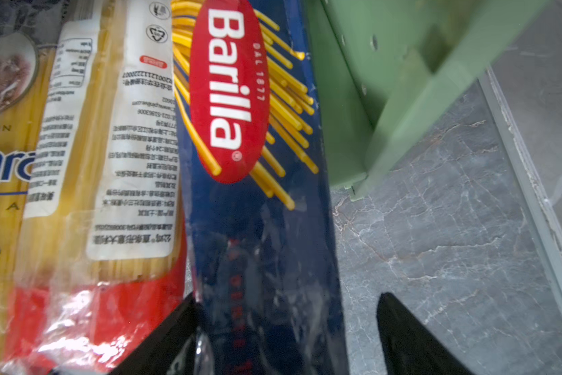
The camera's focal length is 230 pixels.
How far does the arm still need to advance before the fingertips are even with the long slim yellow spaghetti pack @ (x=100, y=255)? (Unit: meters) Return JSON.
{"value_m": 0.014}
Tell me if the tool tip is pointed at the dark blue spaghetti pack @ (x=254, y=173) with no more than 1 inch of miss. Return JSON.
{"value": false}
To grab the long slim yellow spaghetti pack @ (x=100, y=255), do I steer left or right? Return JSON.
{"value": "left"}
